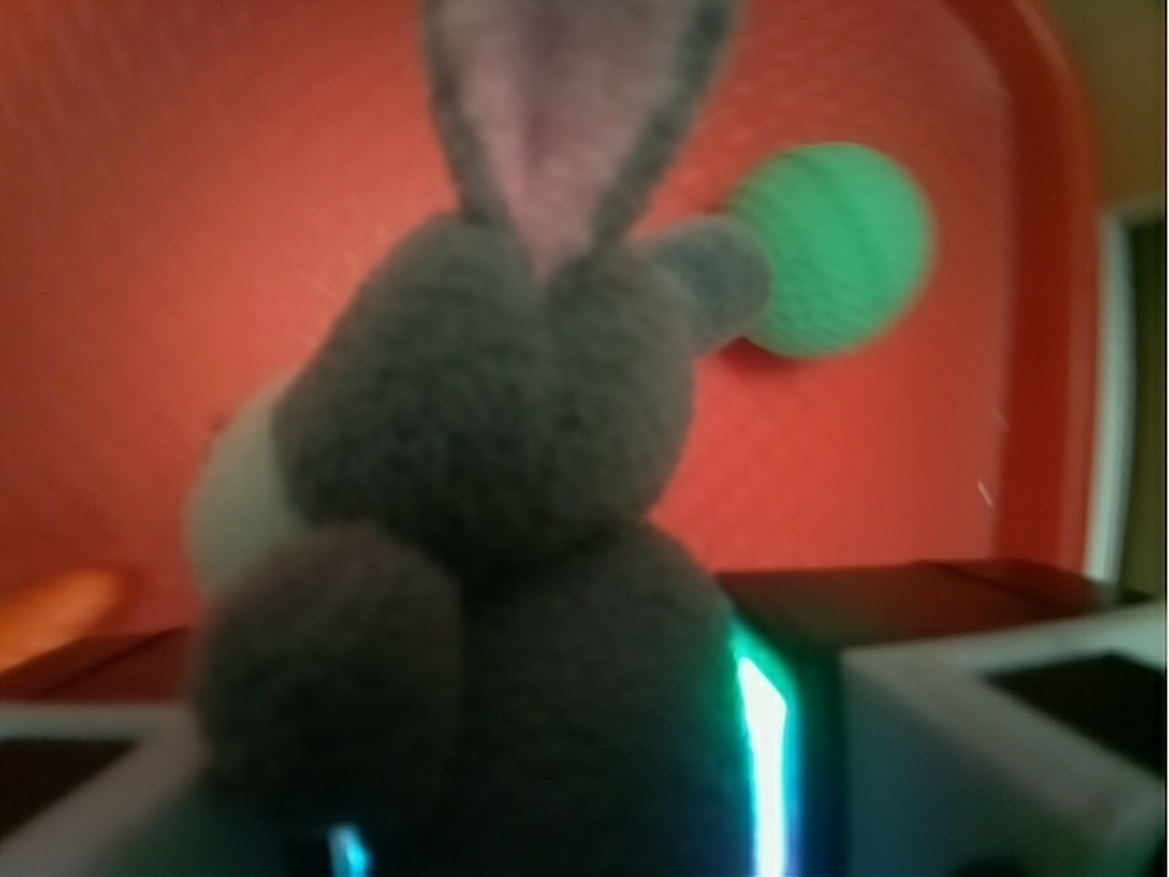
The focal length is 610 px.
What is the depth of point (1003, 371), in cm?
15.3
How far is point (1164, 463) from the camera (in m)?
0.166
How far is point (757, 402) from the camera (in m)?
0.139
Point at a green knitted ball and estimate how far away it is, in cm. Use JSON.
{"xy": [837, 214], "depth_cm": 9.9}
